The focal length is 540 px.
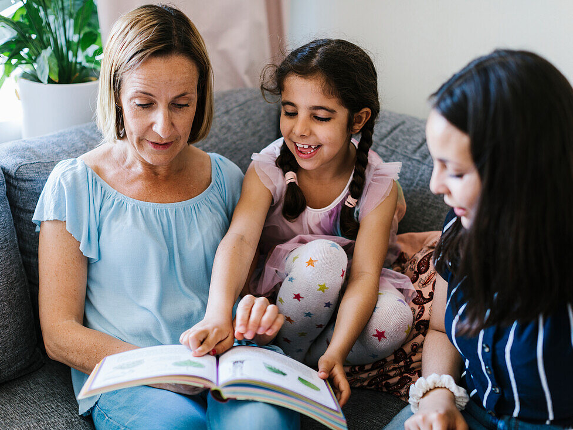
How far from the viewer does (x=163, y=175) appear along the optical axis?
127 centimetres

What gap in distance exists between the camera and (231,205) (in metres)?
1.38

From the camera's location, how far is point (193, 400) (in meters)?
1.07

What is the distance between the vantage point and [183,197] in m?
1.27

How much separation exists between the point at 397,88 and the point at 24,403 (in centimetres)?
160

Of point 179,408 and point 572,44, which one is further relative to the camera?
point 572,44

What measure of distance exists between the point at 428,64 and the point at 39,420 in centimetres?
163

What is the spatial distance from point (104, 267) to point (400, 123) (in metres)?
1.04

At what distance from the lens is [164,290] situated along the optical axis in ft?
3.98

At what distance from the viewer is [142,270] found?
1.19 meters

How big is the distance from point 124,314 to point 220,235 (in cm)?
28

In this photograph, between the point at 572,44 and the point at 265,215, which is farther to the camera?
the point at 572,44

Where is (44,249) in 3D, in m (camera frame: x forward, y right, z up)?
(1.11, -0.50, -0.07)

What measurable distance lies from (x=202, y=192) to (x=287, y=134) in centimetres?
25

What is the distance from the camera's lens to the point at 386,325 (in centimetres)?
122

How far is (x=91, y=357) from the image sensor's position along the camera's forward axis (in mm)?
1061

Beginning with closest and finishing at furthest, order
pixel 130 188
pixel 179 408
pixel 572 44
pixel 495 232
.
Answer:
pixel 495 232, pixel 179 408, pixel 130 188, pixel 572 44

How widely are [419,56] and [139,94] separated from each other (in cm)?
120

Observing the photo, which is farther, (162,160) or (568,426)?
(162,160)

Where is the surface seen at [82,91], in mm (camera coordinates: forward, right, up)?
(1728, -650, 394)

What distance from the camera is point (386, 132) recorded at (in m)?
1.72

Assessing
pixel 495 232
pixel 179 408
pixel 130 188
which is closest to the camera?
pixel 495 232

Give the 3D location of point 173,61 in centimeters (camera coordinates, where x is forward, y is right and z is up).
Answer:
(113, -23, 32)
